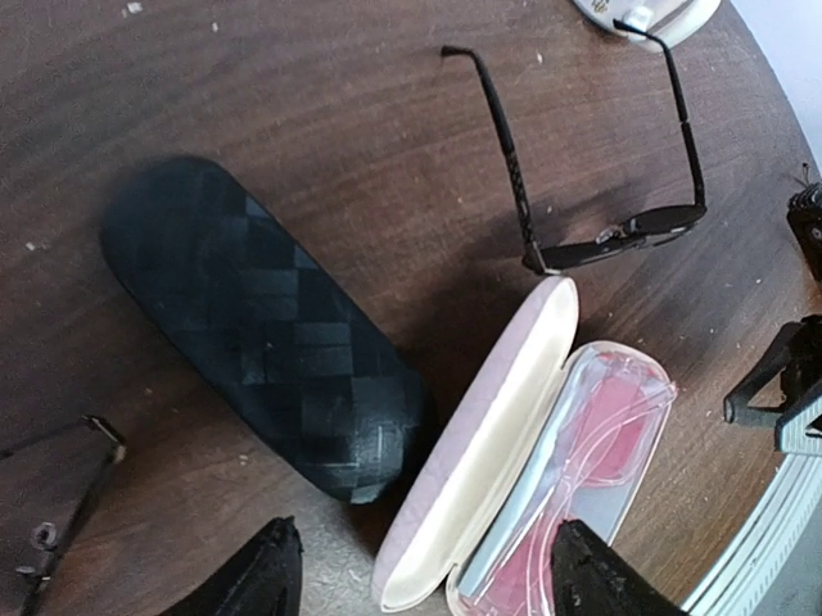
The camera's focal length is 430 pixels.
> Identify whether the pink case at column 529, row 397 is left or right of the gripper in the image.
right
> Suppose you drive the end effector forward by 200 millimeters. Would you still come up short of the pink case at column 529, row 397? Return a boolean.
false
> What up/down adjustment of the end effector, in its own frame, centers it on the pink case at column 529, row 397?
down: 21 millimeters
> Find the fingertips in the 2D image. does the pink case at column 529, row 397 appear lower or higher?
higher
